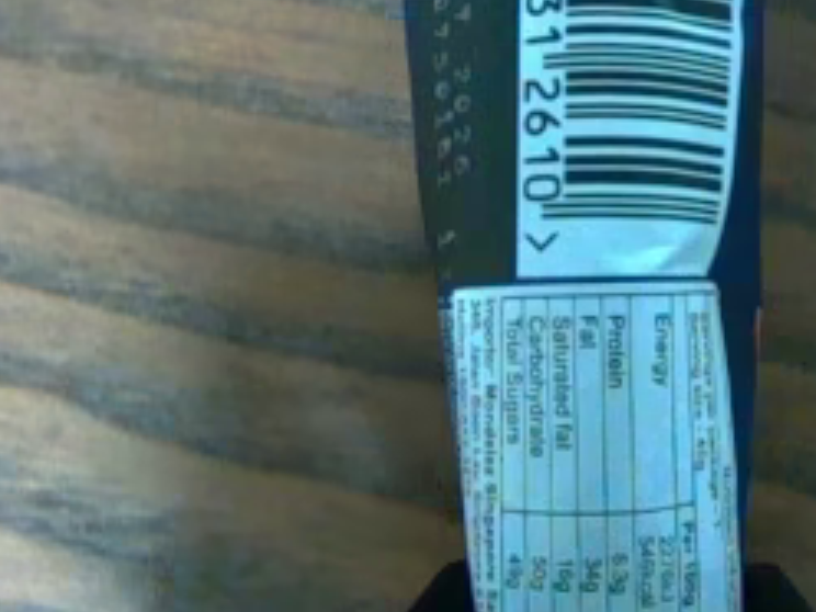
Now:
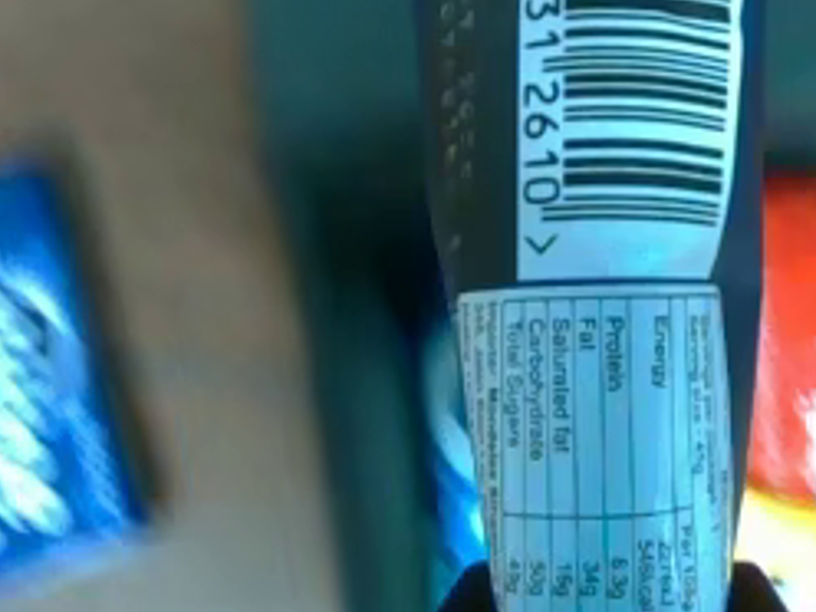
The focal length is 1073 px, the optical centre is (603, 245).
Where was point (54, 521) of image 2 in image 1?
out of view
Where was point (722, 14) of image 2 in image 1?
moved
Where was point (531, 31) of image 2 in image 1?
moved
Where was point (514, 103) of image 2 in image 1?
moved
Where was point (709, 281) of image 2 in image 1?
moved
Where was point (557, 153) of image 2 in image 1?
moved
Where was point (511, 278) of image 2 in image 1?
moved
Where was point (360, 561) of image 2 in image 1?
out of view
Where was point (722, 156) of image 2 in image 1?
moved
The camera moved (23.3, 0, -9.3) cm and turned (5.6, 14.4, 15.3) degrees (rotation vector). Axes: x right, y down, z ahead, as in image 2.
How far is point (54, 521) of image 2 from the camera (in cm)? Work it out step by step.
In image 1: out of view, so can't triangulate
Estimated depth ≈ 19.6 cm
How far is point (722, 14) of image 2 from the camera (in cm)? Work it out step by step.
In image 1: it moved, so can't triangulate
Estimated depth ≈ 7.9 cm
